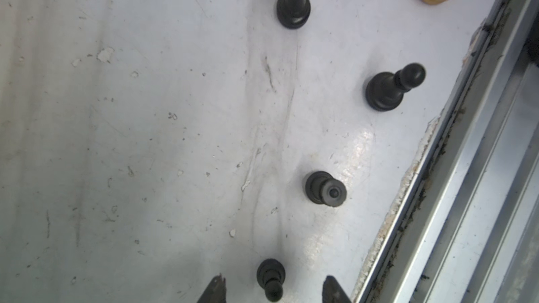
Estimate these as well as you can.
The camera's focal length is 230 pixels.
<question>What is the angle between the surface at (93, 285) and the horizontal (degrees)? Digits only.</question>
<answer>0</answer>
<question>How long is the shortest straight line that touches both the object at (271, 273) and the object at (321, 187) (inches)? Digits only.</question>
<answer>1.4</answer>
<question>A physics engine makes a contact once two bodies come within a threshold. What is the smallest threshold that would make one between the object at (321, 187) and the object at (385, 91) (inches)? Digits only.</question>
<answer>1.7</answer>
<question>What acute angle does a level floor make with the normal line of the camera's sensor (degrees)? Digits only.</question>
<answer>84</answer>
